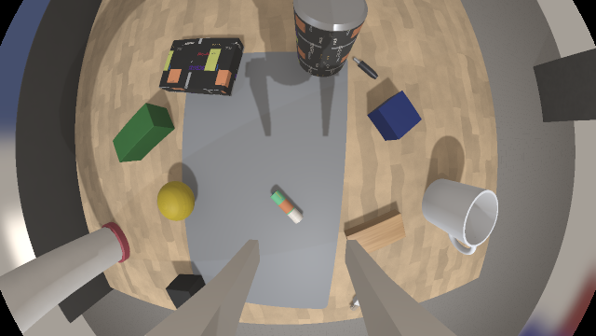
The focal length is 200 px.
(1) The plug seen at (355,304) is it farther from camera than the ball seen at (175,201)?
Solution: yes
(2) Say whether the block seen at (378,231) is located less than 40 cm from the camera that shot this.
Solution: yes
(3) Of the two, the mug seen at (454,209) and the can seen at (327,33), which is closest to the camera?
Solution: the can
